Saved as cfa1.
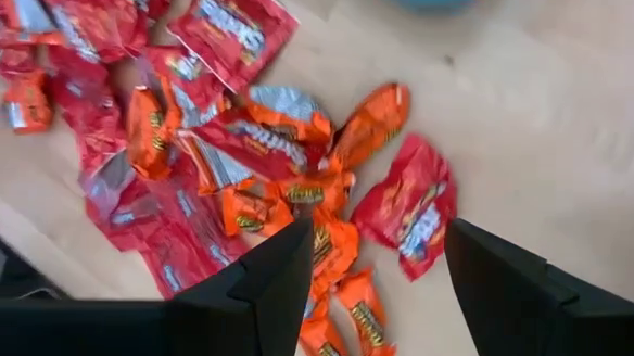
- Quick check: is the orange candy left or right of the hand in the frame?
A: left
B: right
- A
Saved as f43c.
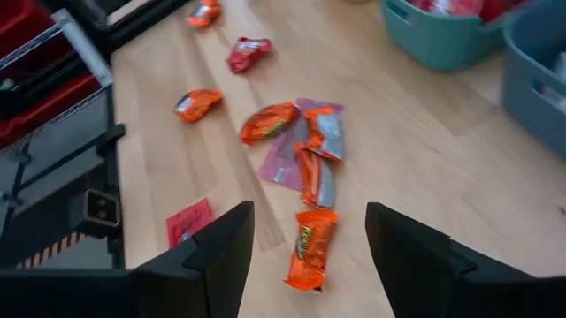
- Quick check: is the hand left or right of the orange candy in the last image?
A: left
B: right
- B
